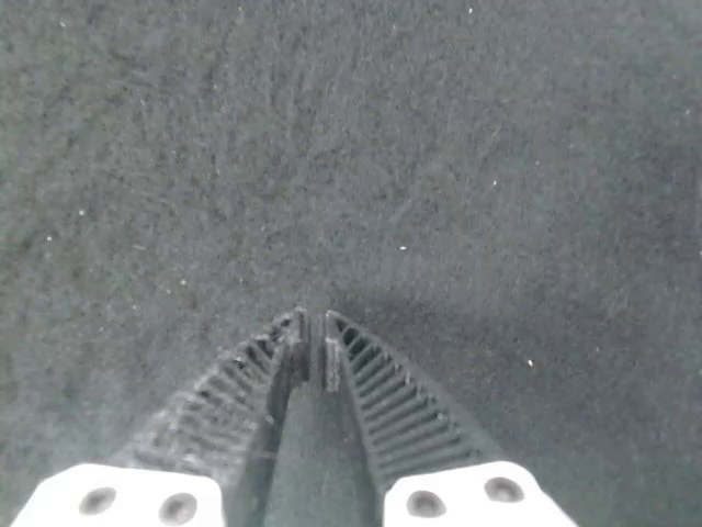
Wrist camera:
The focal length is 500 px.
Prompt: Is the point at (226, 406) in front of the point at (303, 195), as seen from the camera? (Y/N)
Response: Y

Prompt: Kindly provide the distance between the point at (547, 457) and the point at (90, 116).
Response: Straight line: 153 millimeters.

Prompt: Tell me the distance from the viewpoint to the point at (547, 457).
Response: Around 132 millimeters.

Prompt: What is the true 3D distance from the point at (527, 174) to the point at (303, 195)?
Response: 63 millimeters

Prompt: Could you work out the distance between the point at (513, 246) and the point at (640, 292)?
Response: Roughly 37 millimeters in a straight line.

Prompt: the depth at the point at (640, 292)?
Response: Maybe 138 millimeters.

Prompt: Tell me how far into the scene the point at (527, 174) sits, measured from the camera.
Response: Looks like 139 millimeters.

Prompt: Is the point at (90, 116) more distant from the camera than 310 millimeters? (Y/N)
Response: N

